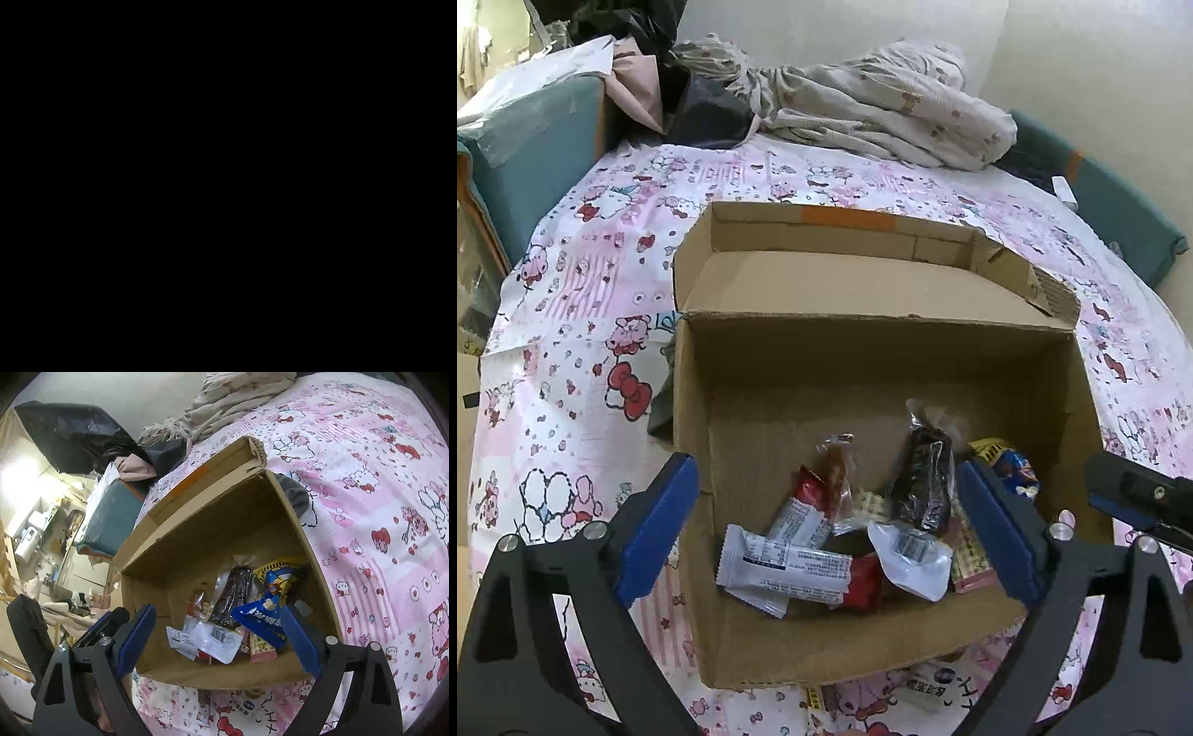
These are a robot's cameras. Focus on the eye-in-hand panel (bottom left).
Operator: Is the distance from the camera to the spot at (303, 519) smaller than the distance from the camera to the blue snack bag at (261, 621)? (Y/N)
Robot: N.
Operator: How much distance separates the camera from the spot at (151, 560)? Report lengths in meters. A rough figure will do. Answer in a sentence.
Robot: From where the picture was taken, the spot at (151, 560) is about 0.25 meters away.
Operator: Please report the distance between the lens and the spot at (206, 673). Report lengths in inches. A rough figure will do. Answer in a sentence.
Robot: The range from the camera to the spot at (206, 673) is 7 inches.
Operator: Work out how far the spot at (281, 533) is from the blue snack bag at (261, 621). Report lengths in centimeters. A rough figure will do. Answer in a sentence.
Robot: The estimated distance from the blue snack bag at (261, 621) to the spot at (281, 533) is 12 centimeters.
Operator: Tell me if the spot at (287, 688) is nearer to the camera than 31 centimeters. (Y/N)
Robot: Y.
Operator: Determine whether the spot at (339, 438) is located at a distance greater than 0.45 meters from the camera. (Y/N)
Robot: N.
